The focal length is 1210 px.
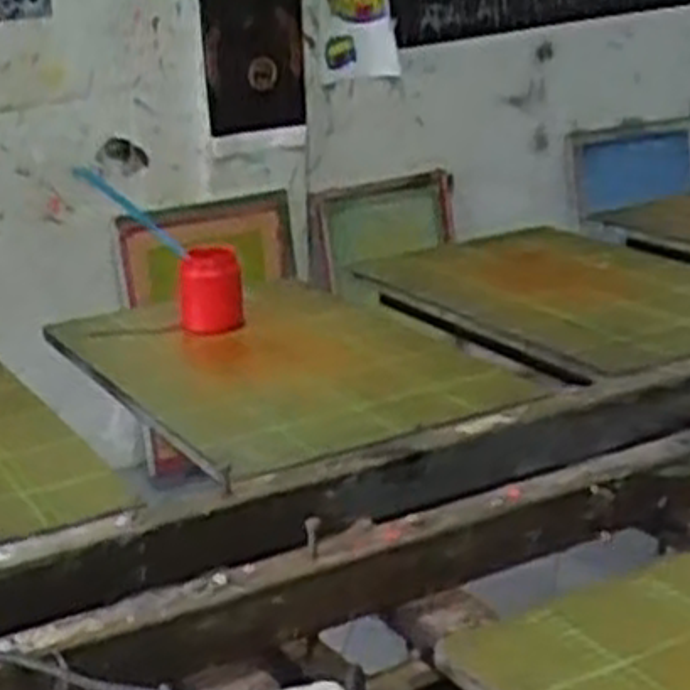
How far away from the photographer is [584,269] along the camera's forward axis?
177.3 cm

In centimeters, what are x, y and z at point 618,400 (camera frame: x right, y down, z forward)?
(27.2, 5.7, 124.0)

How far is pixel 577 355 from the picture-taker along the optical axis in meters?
1.48

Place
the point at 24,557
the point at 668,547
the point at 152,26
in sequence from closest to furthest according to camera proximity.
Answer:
the point at 24,557 → the point at 668,547 → the point at 152,26

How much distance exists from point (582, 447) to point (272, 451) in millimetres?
315

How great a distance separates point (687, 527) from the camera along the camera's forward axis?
1.10m

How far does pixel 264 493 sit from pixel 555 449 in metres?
0.33

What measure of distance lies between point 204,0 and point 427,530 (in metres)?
2.02

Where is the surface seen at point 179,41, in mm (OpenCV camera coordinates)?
(-372, -677, 2754)

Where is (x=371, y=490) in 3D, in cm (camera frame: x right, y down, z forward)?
(2.5, 13.3, 110.9)

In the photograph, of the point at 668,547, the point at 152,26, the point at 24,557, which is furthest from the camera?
the point at 152,26

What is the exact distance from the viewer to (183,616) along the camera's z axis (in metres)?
0.86

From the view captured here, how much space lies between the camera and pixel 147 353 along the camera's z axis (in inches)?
55.37

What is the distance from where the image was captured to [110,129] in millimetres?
2791

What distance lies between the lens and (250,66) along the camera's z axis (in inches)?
113.85

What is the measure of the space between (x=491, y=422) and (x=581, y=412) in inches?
3.86

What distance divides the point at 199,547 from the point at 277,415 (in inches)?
10.94

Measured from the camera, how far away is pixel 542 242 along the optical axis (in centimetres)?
190.3

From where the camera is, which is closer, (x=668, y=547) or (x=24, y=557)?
(x=24, y=557)

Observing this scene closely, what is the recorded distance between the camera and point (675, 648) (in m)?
0.88

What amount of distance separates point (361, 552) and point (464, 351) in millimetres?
617
